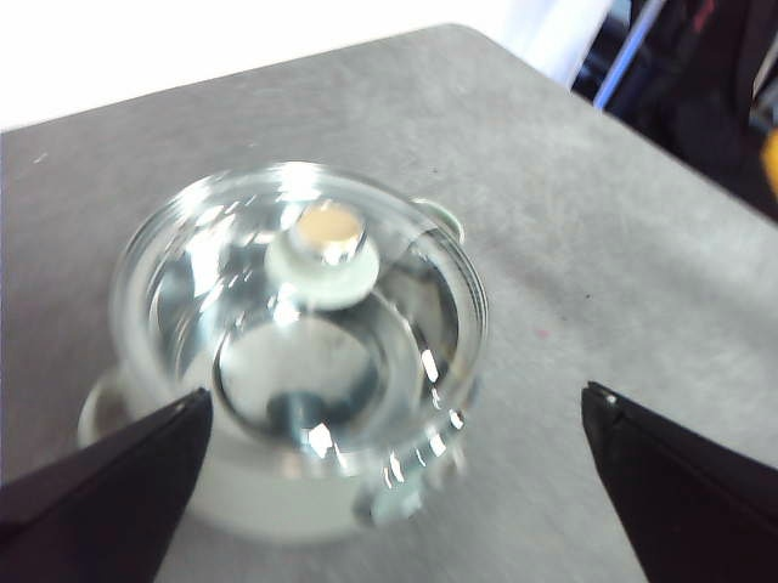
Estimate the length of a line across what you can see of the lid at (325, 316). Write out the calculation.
Real size ≈ 23.9 cm
Edge pixels: (117, 267), (478, 353)
Size in pixels = √((478 - 117)² + (353 - 267)²) = 371 px
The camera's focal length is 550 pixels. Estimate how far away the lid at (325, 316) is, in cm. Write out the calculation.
Depth = focal length × real size / size in pixels = 550 × 23.9 / 371 = 35.4 cm
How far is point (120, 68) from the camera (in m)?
0.643
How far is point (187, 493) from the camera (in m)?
0.119
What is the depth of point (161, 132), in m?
0.643
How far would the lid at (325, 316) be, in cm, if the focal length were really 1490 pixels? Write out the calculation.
Depth = focal length × real size / size in pixels = 1490 × 23.9 / 371 = 96.0 cm
